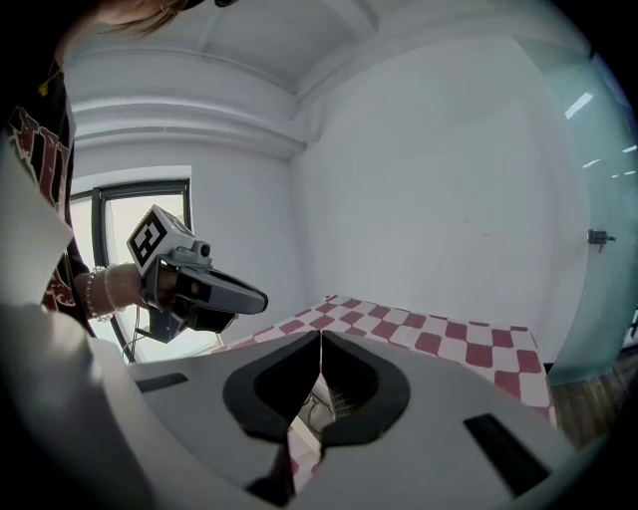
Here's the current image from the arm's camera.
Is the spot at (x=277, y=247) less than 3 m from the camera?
yes
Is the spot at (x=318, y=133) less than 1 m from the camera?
no
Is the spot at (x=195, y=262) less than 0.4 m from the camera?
yes
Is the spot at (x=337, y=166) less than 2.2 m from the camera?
yes
